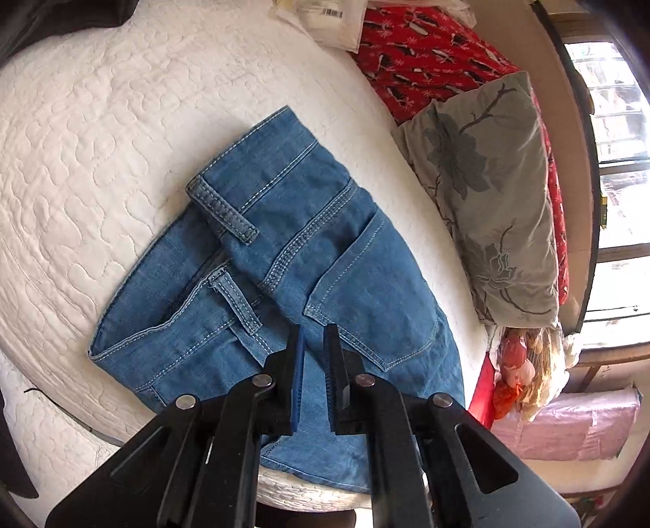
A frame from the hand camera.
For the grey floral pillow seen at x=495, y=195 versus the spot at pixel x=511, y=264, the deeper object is the spot at pixel x=511, y=264.
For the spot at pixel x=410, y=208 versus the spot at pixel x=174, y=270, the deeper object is the spot at pixel x=410, y=208.
